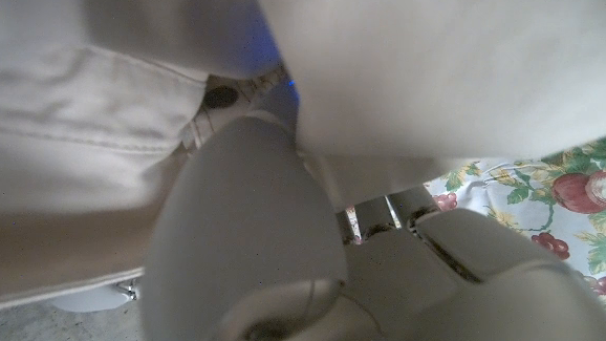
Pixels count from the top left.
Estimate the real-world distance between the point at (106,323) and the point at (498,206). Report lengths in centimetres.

91.4 centimetres

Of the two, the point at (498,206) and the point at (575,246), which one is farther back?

the point at (498,206)

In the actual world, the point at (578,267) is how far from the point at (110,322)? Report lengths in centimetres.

96.3 centimetres

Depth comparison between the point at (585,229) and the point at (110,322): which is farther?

the point at (110,322)

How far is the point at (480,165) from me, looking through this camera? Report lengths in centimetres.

41.6 centimetres

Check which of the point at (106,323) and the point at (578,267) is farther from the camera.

the point at (106,323)

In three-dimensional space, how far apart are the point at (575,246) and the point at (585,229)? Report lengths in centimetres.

3.1 centimetres

